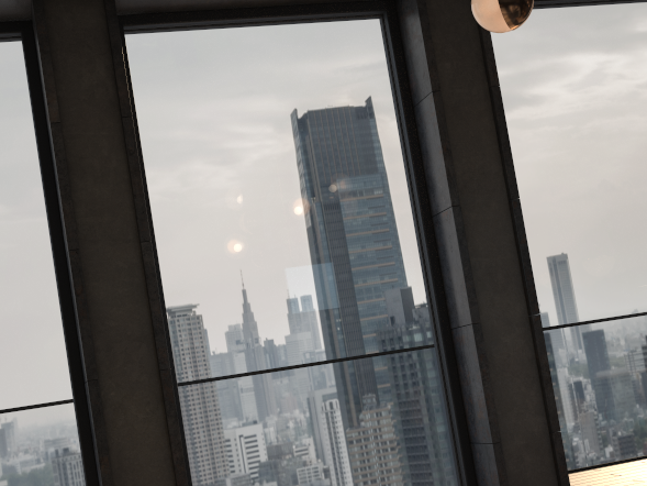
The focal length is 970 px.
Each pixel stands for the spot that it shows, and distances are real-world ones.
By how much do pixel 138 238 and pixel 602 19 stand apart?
9.94 feet

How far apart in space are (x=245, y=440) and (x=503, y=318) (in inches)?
56.9

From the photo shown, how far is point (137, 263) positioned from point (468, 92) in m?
1.94

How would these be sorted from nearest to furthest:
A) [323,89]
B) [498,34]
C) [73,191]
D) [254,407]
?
1. [73,191]
2. [254,407]
3. [323,89]
4. [498,34]

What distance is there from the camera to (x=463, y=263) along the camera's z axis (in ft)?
16.2

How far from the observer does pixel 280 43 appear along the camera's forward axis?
5.19 metres

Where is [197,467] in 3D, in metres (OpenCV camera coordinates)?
(-0.62, 1.10, 4.65)

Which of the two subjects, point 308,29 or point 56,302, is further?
point 308,29

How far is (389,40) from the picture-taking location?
17.6ft

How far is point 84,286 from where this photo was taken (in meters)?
4.37

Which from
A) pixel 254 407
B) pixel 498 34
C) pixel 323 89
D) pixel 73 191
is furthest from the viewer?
pixel 498 34

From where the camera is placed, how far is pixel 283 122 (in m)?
5.11

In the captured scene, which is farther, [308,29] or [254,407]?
[308,29]

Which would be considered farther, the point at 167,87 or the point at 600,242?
the point at 600,242

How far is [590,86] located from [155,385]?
3025 mm

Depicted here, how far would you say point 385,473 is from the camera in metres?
4.91

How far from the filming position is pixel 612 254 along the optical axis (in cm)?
552

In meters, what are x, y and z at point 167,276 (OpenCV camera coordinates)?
(-0.77, 0.17, 4.78)

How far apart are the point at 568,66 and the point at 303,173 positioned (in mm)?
1703

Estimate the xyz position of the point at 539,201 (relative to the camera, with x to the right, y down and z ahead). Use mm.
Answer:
(1187, -221, 5454)

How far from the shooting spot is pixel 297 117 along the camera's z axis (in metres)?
5.14

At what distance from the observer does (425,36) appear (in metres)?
5.10

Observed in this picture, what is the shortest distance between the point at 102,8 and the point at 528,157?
241cm
